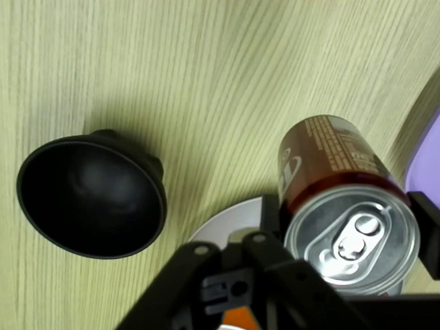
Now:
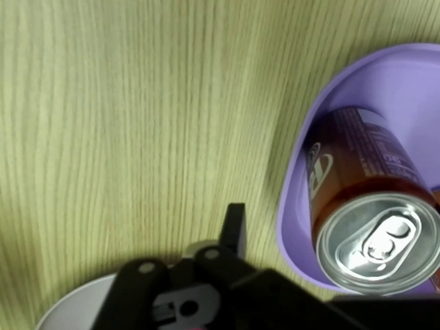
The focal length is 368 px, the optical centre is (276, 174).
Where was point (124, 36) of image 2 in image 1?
[337, 17]
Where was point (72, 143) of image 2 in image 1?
[271, 90]
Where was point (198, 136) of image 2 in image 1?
[360, 96]
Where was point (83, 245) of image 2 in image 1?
[246, 172]
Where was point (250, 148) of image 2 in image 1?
[393, 110]
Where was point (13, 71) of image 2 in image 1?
[253, 32]
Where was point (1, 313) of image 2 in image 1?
hidden
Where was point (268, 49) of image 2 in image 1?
[428, 40]
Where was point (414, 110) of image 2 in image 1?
out of view
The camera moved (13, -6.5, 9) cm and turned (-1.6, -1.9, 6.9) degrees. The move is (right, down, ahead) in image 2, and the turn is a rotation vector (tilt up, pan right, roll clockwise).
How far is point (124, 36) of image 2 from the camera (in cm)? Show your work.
Same point in image 1: (337, 17)
Lens distortion: small
With the camera's turn undone = (337, 17) rotated by (1.6, 1.9, -6.9) degrees = (330, -3)
Disparity in x = 330 - 124 = 206 px
Pixels from centre = 330 - 276 = 54 px
Depth = (focal length * move right - pixels from centre * move ahead) / disparity = (368 * 13 - 54 * 9) / 206 = (4784 - 486) / 206 = 4298 / 206 = 20.9 cm
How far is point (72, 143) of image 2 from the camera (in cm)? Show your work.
Same point in image 1: (271, 90)
Lens distortion: small
With the camera's turn undone = (271, 90) rotated by (1.6, 1.9, -6.9) degrees = (272, 80)
Disparity in x = 272 - 72 = 200 px
Pixels from centre = 272 - 276 = -4 px
Depth = (focal length * move right - pixels from centre * move ahead) / disparity = (368 * 13 - (-4) * 9) / 200 = (4784 - (-36)) / 200 = 4820 / 200 = 24.1 cm
